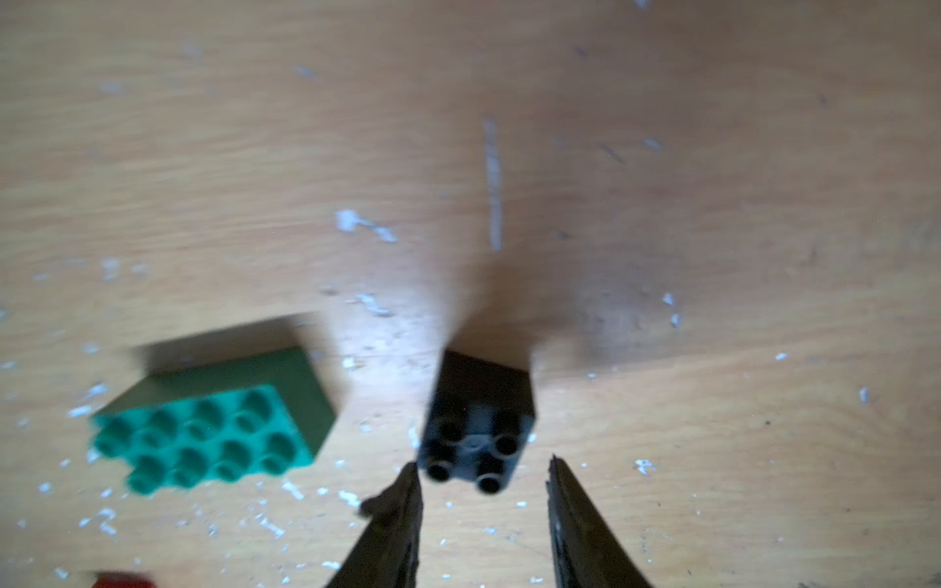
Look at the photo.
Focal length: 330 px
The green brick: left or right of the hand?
Left.

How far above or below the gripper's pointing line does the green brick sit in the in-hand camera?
Up by 18 mm.

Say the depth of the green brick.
Around 91 mm.

